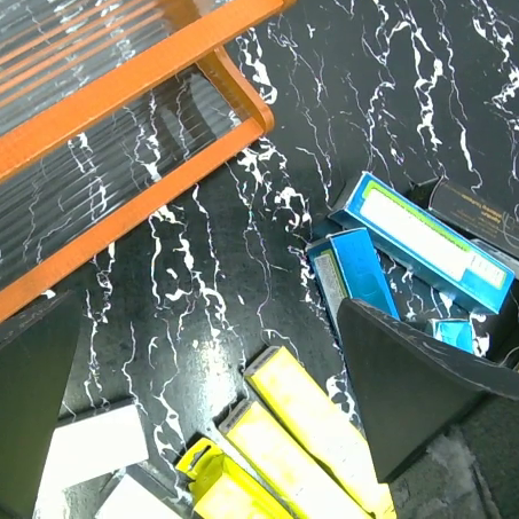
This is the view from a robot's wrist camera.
1. Image-frame direction for moving the blue carton located at <442, 258> into line with the gripper: left or right?
left
2. Would 46 centimetres of travel straight ahead put the fingertips further forward than the blue carton located at <442, 258>? Answer yes or no.
Yes
